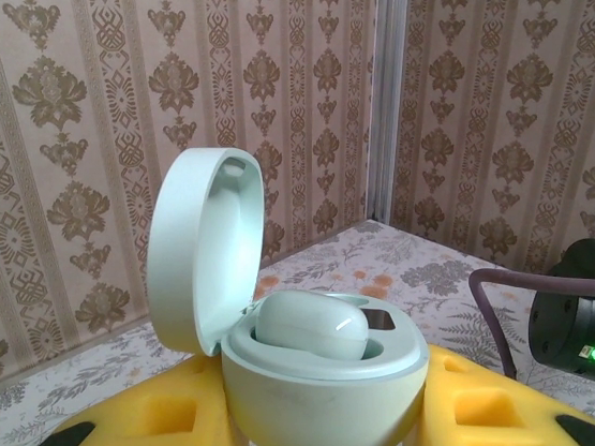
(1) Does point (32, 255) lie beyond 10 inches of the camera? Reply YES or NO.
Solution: YES
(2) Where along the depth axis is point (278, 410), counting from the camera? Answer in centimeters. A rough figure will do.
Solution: about 6 centimeters
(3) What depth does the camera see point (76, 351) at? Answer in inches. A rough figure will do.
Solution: about 21 inches
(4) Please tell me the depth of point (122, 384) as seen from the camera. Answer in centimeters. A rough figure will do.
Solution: about 47 centimeters
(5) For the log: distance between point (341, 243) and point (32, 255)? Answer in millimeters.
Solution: about 472 millimeters
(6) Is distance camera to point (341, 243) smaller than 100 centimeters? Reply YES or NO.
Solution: YES
